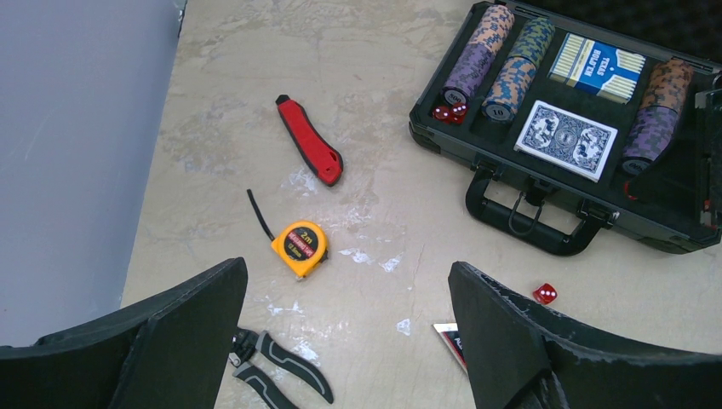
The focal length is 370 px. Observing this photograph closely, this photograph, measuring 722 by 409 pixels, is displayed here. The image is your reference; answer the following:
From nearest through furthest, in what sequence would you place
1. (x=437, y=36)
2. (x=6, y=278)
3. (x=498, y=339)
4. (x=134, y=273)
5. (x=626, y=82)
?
(x=498, y=339) → (x=6, y=278) → (x=626, y=82) → (x=134, y=273) → (x=437, y=36)

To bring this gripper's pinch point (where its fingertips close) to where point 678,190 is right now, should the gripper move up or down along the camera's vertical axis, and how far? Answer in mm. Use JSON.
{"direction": "up", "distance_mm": 36}

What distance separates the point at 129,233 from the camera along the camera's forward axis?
0.475 meters

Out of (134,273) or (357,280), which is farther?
(134,273)

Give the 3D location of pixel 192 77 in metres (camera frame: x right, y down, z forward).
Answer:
(-0.259, -0.193, 0.546)

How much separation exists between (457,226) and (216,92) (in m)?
0.389

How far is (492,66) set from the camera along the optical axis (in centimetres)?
44.1

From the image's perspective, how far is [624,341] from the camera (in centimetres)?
7.2

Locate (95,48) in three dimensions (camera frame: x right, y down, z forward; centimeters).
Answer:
(-32.9, -19.2, 44.3)

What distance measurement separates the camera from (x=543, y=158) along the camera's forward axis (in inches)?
15.44

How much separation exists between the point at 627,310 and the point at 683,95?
23.8cm

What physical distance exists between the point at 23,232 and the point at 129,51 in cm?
28.1

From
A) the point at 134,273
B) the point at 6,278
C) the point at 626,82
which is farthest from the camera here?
the point at 134,273

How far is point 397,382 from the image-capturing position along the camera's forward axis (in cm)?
38.4

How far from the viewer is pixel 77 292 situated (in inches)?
15.79

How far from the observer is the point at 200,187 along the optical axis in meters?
0.482

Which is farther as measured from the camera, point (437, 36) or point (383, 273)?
point (437, 36)

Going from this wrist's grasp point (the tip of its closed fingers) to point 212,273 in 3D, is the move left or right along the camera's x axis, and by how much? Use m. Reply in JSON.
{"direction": "left", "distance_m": 0.043}

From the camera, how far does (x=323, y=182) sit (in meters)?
0.460

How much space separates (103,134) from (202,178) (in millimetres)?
124

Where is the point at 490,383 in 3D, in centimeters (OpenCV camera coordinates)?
(3.4, 4.8, 10.0)

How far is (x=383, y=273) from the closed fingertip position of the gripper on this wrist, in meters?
0.282

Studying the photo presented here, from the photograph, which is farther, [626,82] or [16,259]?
[626,82]

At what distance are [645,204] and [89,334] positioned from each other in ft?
1.481

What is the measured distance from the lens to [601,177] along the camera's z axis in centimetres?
38.3

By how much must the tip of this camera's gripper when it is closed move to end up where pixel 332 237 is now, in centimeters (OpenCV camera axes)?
(-3.3, 1.3, 29.5)

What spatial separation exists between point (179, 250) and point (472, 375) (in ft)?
1.411
